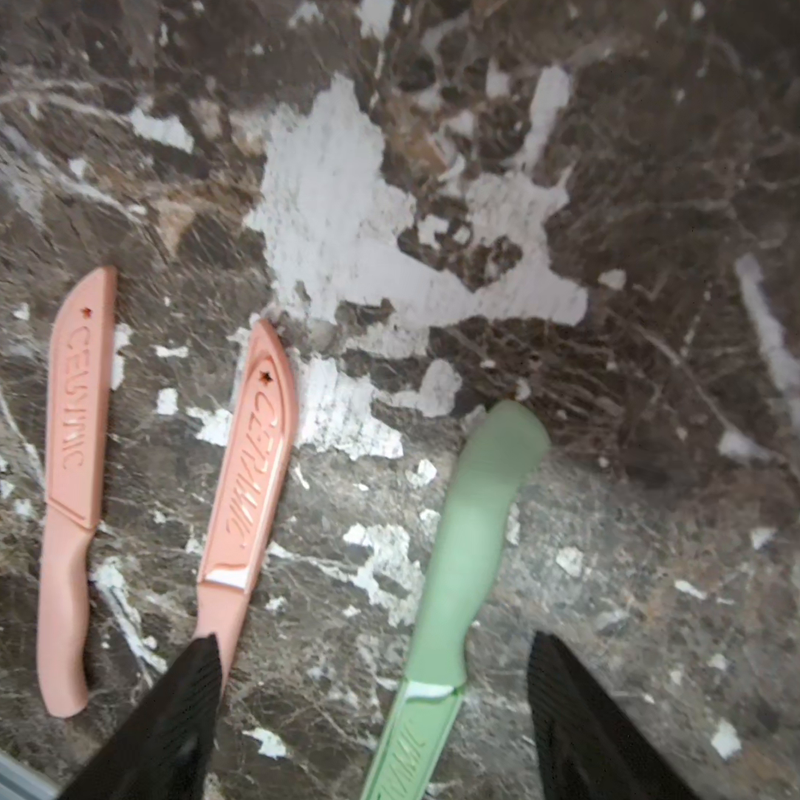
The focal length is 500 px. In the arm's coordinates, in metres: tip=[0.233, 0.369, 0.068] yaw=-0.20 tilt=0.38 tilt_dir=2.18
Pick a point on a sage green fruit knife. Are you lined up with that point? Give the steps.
Sage green fruit knife: pixel (506, 446)
Where the gripper would land: (426, 526)
Offset right in the image ≈ 0.021 m
Offset up in the image ≈ 0.026 m
Image right, in the arm's axes = (cos(yaw), sin(yaw)) = (cos(-0.20), sin(-0.20)) = (0.980, -0.199)
Image up, in the arm's axes = (-sin(yaw), cos(yaw)) = (0.199, 0.980)
Move = offset right × image right + offset up × image up = 0.021 × (0.980, -0.199) + 0.026 × (0.199, 0.980) = (0.026, 0.021) m
Target = tip + move = (0.233, 0.369) + (0.026, 0.021) = (0.259, 0.390) m
Length of the move = √(0.026² + 0.021²) = 0.033 m
Lined up (within 0.02 m)? 0.033 ≥ 0.02, so no
